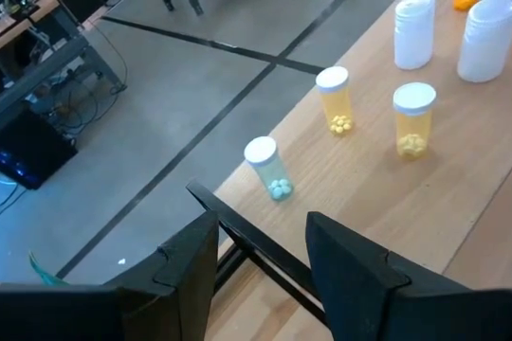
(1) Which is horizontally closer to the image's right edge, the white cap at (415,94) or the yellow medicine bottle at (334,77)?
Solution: The white cap.
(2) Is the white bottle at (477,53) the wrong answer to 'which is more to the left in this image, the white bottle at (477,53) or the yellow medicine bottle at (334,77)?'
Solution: Yes.
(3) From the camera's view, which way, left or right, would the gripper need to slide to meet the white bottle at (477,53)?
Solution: Right.
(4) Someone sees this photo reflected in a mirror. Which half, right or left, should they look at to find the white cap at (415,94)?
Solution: Left.
